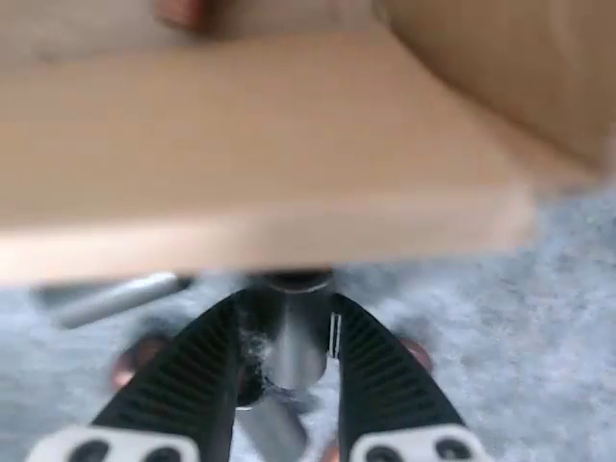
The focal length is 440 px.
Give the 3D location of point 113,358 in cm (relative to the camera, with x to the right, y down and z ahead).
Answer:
(-5.8, 4.1, 13.4)

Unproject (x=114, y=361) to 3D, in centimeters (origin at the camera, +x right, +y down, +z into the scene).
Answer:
(-5.8, 4.2, 13.4)

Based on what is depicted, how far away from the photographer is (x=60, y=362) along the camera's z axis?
0.437ft

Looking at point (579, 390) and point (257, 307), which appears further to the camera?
point (579, 390)

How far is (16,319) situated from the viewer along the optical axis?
12.4 centimetres

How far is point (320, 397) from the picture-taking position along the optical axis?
149 mm

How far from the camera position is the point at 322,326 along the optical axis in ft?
0.372

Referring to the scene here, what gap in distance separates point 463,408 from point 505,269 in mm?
59

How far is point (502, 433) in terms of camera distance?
0.509 feet

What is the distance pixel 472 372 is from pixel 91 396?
122mm

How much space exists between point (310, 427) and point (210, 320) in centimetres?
7.3

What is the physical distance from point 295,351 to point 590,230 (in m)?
0.081

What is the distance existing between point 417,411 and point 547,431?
105 mm

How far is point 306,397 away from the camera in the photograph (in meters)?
0.149

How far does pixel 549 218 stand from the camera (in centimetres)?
10.9

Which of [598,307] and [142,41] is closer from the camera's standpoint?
[142,41]

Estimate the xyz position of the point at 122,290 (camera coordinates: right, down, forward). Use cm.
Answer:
(-4.9, 1.8, 11.8)

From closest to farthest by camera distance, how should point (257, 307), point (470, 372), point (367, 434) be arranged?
point (367, 434) → point (257, 307) → point (470, 372)

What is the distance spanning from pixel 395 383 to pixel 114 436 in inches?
2.05

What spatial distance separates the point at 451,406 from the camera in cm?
8.2

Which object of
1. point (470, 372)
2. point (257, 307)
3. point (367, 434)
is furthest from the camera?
point (470, 372)

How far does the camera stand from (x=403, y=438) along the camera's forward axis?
0.244ft

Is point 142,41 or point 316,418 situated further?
point 316,418
